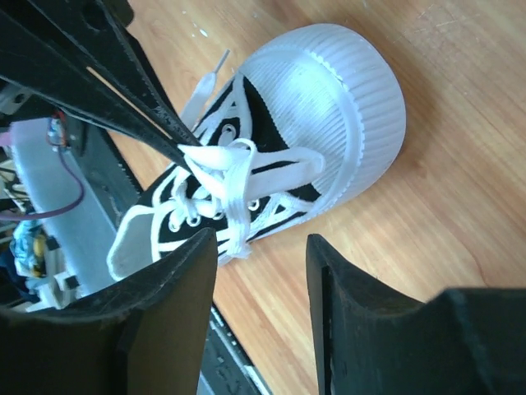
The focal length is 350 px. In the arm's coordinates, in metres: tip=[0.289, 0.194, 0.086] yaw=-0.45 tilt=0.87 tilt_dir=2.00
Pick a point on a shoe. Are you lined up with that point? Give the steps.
Shoe: pixel (298, 129)
Spot straight below the gripper: (312, 212)
Error right in the image ≈ -0.005 m
Error up in the image ≈ 0.041 m
Image right, in the arm's axes = (cos(yaw), sin(yaw)) = (cos(-0.45), sin(-0.45)) = (0.900, -0.435)
Image up, in the arm's axes = (-sin(yaw), cos(yaw)) = (0.435, 0.900)
Move = error right × image right + error up × image up = -0.005 × (0.900, -0.435) + 0.041 × (0.435, 0.900) = (0.013, 0.039) m
Goal = tip + move = (0.289, 0.194) + (0.013, 0.039) = (0.302, 0.233) m
Length of the move = √(0.013² + 0.039²) = 0.041 m
Lined up (within 0.02 m)? 0.041 ≥ 0.02, so no
